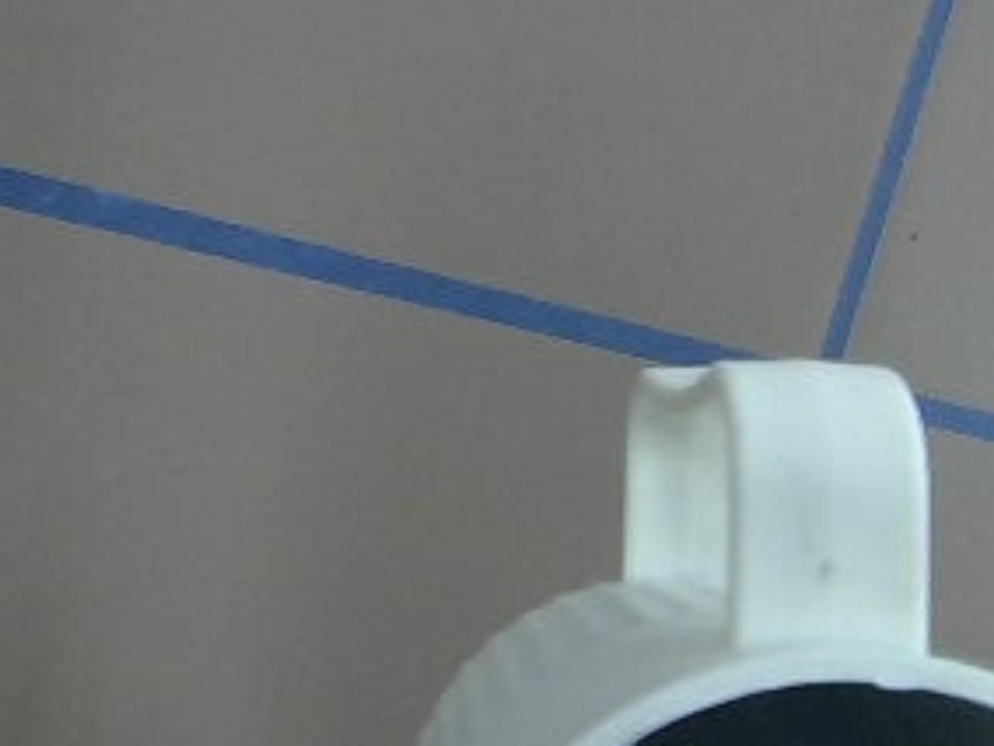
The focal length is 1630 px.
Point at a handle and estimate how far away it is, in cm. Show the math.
Position in the image: (775, 492)
Edge pixels: (773, 644), (784, 364)
Apparent span = √((784 - 773)² + (644 - 364)²) = 280 px
Actual span ≈ 2.6 cm
Depth = focal length × actual span / apparent span = 1630 × 2.6 / 280 = 15.1 cm
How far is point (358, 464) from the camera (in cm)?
46.7
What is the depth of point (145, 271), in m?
0.423
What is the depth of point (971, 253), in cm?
56.8
